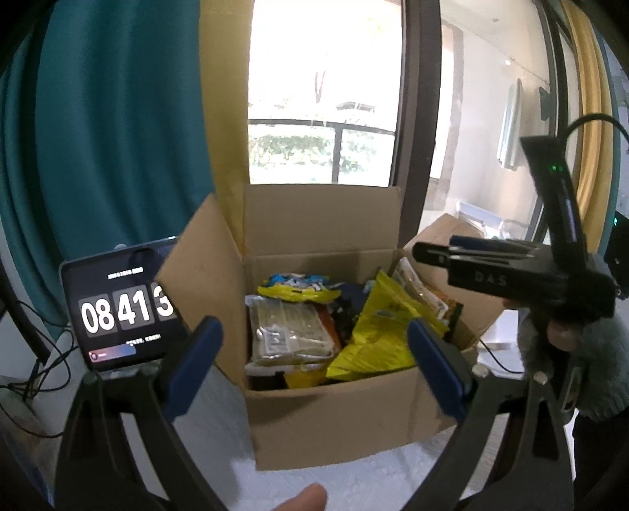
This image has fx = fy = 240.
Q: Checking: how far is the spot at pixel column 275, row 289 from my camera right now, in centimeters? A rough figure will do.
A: about 31 centimeters
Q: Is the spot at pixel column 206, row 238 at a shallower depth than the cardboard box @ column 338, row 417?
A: no
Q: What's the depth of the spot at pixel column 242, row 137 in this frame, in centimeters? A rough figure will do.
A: about 29 centimeters
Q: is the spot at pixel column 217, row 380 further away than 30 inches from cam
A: no
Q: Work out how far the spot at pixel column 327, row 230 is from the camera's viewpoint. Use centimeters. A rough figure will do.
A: about 39 centimeters
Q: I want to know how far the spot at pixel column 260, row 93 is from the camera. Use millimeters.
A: about 392 millimeters
